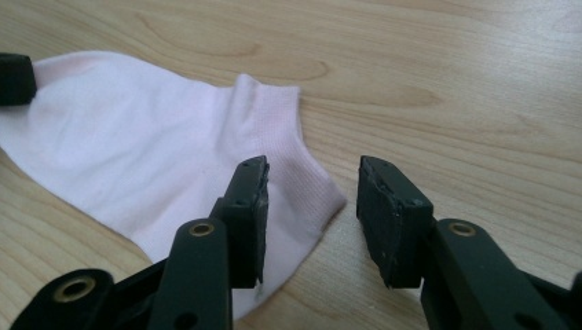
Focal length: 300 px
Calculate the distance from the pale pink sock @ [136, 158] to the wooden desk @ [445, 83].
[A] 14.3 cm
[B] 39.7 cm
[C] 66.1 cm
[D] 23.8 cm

A

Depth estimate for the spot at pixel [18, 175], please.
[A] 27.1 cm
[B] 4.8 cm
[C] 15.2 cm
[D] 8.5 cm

C

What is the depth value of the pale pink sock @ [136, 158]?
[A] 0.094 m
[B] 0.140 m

B

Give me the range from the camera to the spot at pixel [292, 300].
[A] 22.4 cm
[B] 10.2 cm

B

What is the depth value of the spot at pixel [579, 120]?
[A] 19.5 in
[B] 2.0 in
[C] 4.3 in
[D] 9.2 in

C

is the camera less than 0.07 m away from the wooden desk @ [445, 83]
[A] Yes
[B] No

B

